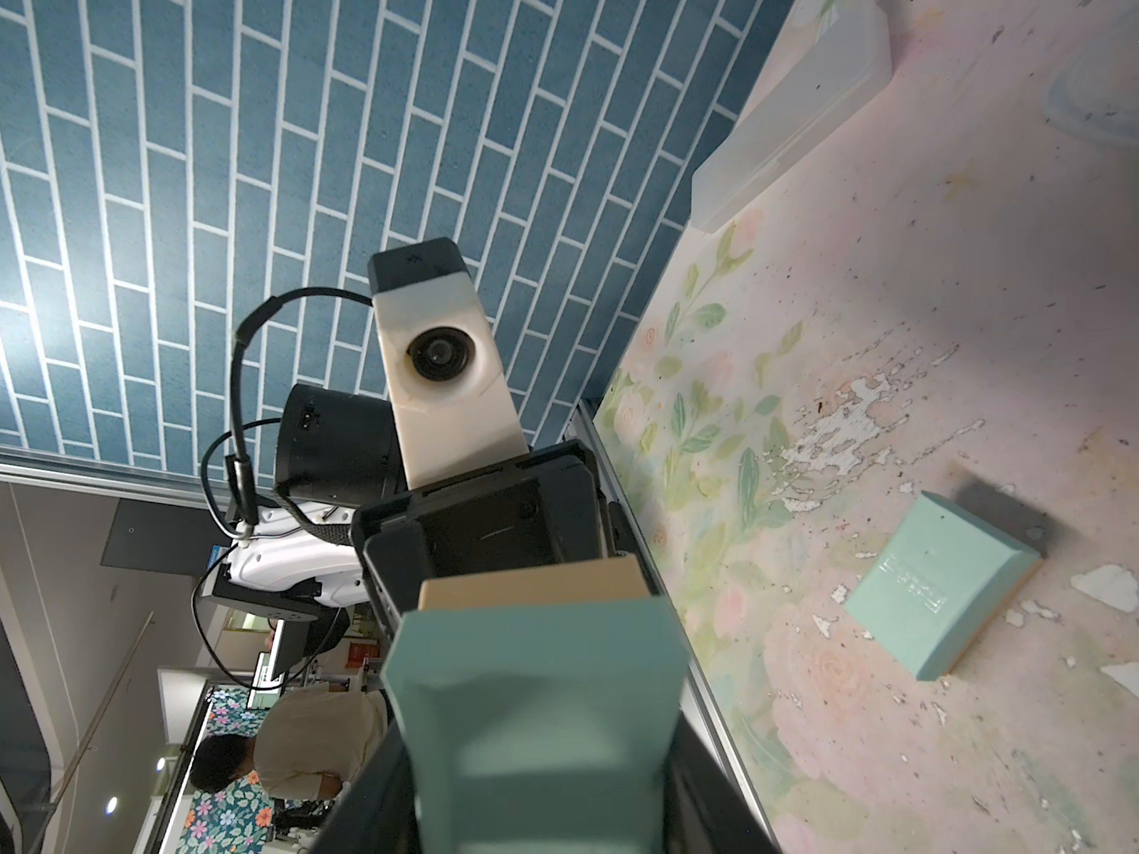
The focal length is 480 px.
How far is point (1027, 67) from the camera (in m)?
0.277
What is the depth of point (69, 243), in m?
0.529
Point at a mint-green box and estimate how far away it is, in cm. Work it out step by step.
Location: (944, 576)
Edge pixels: (883, 646), (984, 521)
Size in pixels = √((984 − 883)² + (646 − 521)²) = 161 px
True size ≈ 7.9 cm
Distance = focal length × true size / size in pixels = 480 × 7.9 / 161 = 23.6 cm
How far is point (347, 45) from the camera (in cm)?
47.4
